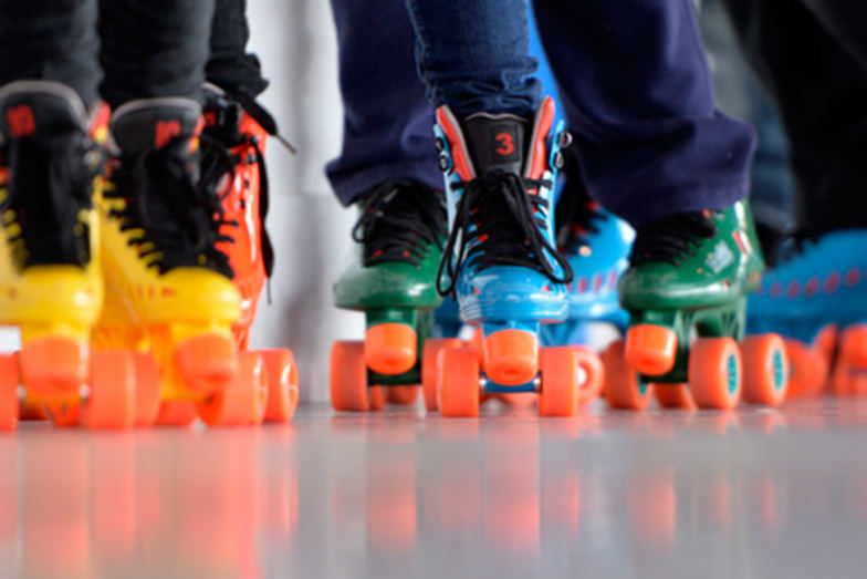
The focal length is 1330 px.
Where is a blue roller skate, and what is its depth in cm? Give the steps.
Position in the image: (503, 261)
Edge pixels: (497, 115), (510, 392)
Size in pixels = √((510 − 497)² + (392 − 115)²) = 277 px
True size ≈ 21.1 cm
Distance = focal length × true size ÷ size in pixels = 1330 × 21.1 ÷ 277 = 101.3 cm
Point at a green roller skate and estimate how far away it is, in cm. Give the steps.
Position in the image: (388, 295)
Edge pixels: (368, 410), (410, 179)
Size in pixels = √((410 − 368)² + (410 − 179)²) = 235 px
True size ≈ 20.5 cm
Distance = focal length × true size ÷ size in pixels = 1330 × 20.5 ÷ 235 = 116.0 cm
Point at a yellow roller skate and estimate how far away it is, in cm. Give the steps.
Position in the image: (174, 268)
Edge pixels: (138, 102), (207, 423)
Size in pixels = √((207 − 138)² + (423 − 102)²) = 328 px
True size ≈ 23.1 cm
Distance = focal length × true size ÷ size in pixels = 1330 × 23.1 ÷ 328 = 93.7 cm
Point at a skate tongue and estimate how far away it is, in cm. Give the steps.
Position in the image: (155, 123)
Edge pixels: (112, 132), (200, 113)
Size in pixels = √((200 − 112)² + (132 − 113)²) = 90 px
True size ≈ 6.3 cm
Distance = focal length × true size ÷ size in pixels = 1330 × 6.3 ÷ 90 = 93.1 cm
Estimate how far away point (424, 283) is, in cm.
114.5
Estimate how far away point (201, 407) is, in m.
0.968
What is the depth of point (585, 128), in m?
1.278
